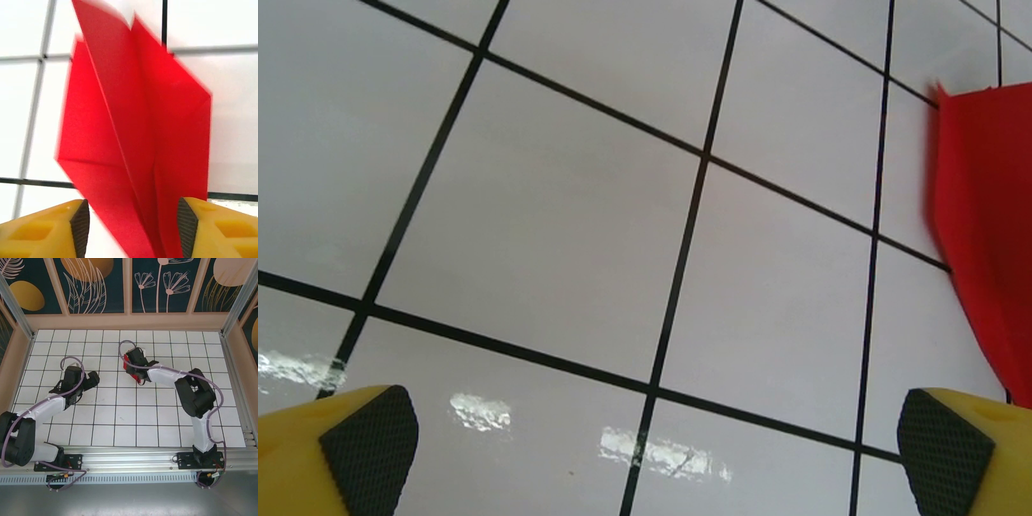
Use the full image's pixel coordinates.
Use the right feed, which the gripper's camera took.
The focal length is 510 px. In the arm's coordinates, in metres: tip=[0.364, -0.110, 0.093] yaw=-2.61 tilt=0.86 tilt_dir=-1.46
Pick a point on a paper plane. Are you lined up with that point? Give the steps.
Paper plane: at (1003, 237)
Spot straight below the gripper: (544, 399)
Offset right in the image ≈ 0.246 m
Offset up in the image ≈ 0.084 m
Image right, in the arm's axes = (cos(yaw), sin(yaw)) = (cos(-2.61), sin(-2.61)) = (-0.862, -0.507)
Image up, in the arm's axes = (-sin(yaw), cos(yaw)) = (0.507, -0.862)
Move = offset right * image right + offset up * image up = 0.246 * (-0.862, -0.507) + 0.084 * (0.507, -0.862) = (-0.169, -0.197) m
Target = tip + move = (0.364, -0.110) + (-0.169, -0.197) = (0.195, -0.307) m
Distance to move = sqrt((-0.169)^2 + (-0.197)^2) = 0.260 m
Lined up (within 0.02 m)? 0.260 >= 0.02, so no
